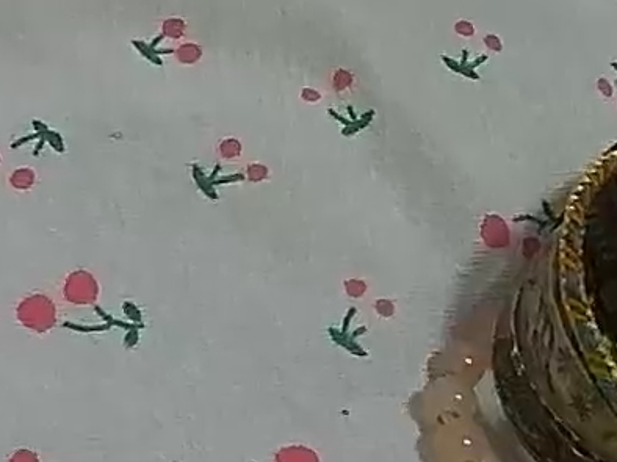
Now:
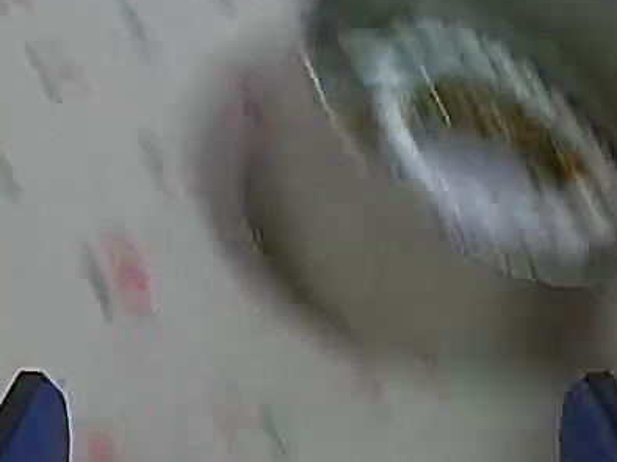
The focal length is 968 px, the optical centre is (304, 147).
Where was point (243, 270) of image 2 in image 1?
out of view
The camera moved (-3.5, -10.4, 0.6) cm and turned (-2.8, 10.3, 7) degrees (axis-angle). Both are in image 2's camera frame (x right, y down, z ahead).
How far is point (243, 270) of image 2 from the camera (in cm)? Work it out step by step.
In image 1: out of view, so can't triangulate
Depth ≈ 20.4 cm
